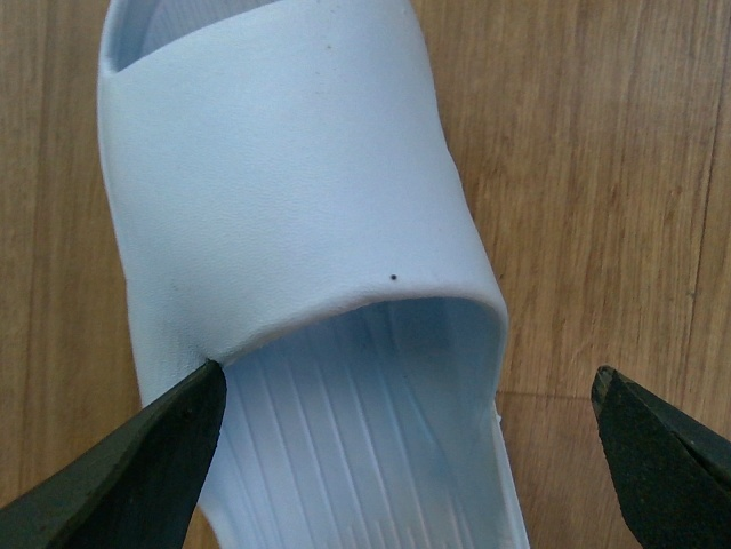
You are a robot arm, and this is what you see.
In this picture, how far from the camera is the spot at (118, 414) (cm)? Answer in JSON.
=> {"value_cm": 15.0}
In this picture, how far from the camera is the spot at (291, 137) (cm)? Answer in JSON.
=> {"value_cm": 8.5}
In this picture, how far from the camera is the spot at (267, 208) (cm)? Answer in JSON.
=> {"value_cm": 8.3}
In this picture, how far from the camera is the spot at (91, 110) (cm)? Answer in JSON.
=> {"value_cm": 14.6}
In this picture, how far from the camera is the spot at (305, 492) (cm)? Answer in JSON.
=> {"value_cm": 13.8}
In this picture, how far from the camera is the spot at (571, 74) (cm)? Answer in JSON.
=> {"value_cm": 13.7}
